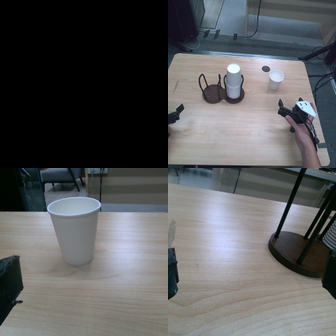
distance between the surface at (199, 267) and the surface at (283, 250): 12.7 centimeters
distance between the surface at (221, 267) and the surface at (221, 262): 1.1 centimeters
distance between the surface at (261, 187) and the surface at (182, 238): 153.2 centimeters
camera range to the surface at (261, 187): 158.1 centimeters
